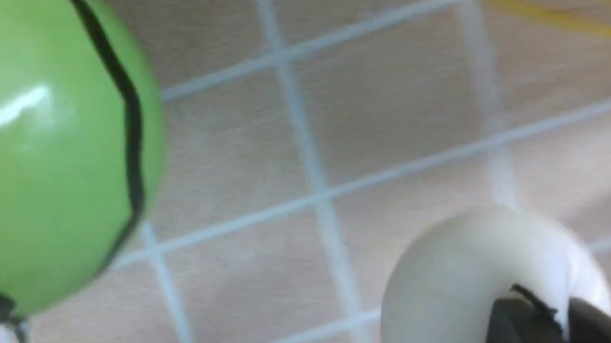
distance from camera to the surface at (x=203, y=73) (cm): 17.1
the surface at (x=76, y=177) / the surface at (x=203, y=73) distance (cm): 6.3
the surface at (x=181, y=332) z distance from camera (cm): 18.6
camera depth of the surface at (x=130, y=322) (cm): 18.5
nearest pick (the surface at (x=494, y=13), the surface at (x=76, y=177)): surface at (x=76, y=177)
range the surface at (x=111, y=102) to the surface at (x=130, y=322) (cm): 8.9
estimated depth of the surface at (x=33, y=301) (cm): 12.6
